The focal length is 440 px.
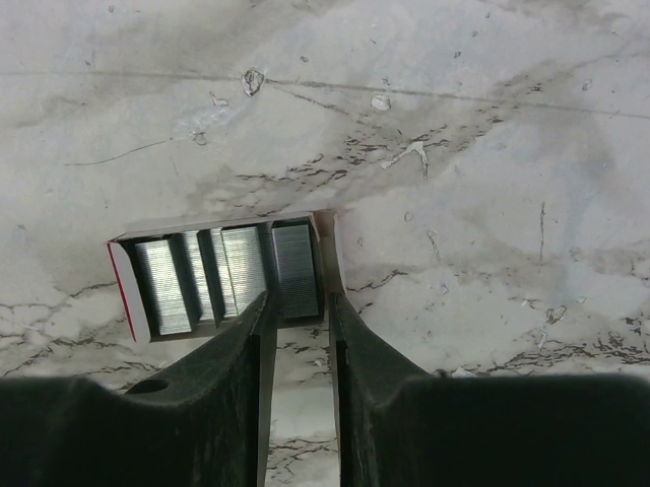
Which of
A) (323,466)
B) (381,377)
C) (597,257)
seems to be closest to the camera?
(381,377)

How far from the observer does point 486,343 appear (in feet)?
0.556

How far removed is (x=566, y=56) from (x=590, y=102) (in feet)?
0.057

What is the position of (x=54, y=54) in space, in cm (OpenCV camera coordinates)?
(-8.5, -6.0, 13.7)

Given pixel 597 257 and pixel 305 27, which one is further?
pixel 597 257

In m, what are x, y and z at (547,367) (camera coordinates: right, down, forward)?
(0.088, 0.049, 0.173)

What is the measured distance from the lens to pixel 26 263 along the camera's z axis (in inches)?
6.21

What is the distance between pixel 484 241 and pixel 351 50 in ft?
0.260

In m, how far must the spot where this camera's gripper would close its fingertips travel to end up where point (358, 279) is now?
0.023

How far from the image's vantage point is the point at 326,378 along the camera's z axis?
0.174 meters

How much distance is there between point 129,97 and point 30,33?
34mm

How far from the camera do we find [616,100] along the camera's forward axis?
0.143 metres

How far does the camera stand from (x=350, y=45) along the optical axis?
0.137m

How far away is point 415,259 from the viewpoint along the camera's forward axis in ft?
0.520

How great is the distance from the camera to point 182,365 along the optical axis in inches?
3.39

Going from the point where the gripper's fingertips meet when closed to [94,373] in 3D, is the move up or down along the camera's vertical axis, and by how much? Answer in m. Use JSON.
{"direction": "down", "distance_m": 0.032}

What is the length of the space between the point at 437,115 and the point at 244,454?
0.114 meters

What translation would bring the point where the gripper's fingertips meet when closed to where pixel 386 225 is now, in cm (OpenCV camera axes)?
(2.8, -2.6, 0.6)

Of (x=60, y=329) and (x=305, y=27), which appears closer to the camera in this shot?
(x=305, y=27)

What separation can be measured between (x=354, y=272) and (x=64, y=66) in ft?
0.383

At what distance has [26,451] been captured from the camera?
0.100 feet

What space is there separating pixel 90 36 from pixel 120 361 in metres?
0.117

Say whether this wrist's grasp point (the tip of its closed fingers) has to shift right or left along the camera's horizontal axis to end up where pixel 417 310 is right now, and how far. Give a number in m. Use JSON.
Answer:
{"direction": "right", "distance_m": 0.041}

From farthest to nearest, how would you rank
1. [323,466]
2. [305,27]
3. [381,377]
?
[323,466], [305,27], [381,377]

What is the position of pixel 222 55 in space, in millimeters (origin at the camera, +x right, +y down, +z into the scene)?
(-32, -59, 137)

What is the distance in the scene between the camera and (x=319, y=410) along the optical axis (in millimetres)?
178
